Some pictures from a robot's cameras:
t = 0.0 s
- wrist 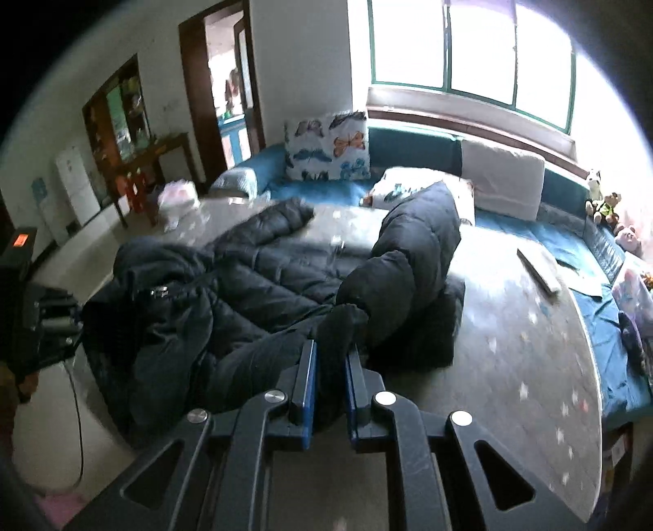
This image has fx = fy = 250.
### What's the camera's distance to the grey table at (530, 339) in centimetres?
About 30.0 cm.

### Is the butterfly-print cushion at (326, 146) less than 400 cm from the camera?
yep

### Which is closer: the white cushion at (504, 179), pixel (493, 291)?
Pretty sure it's pixel (493, 291).

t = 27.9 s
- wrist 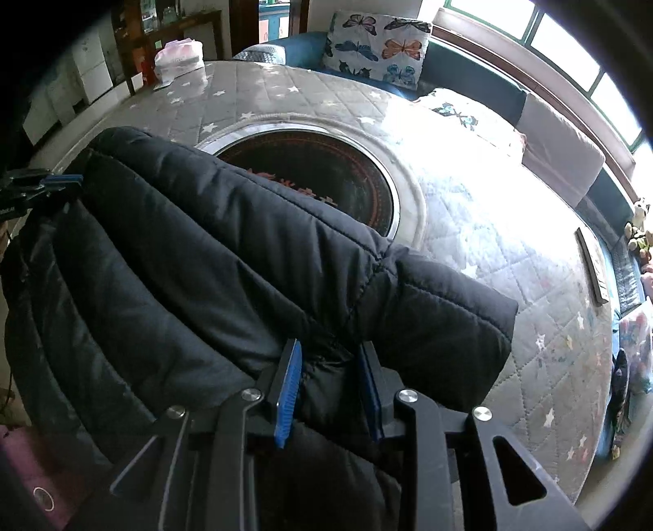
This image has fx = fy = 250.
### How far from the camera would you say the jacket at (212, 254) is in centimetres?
12.2 cm from the camera.

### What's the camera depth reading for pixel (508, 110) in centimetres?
Estimated at 93.7 cm.

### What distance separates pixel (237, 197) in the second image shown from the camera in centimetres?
Pixel (237, 197) in the second image shown sits about 13.0 cm away.

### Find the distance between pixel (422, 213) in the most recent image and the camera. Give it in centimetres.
Estimated at 25.5 cm.

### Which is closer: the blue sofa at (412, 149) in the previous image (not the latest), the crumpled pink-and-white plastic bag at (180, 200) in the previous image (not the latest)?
The crumpled pink-and-white plastic bag is in front.

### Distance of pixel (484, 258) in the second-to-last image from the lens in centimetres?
Estimated at 45.9 cm.

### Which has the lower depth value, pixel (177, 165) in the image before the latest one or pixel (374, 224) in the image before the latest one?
That would be pixel (374, 224) in the image before the latest one.

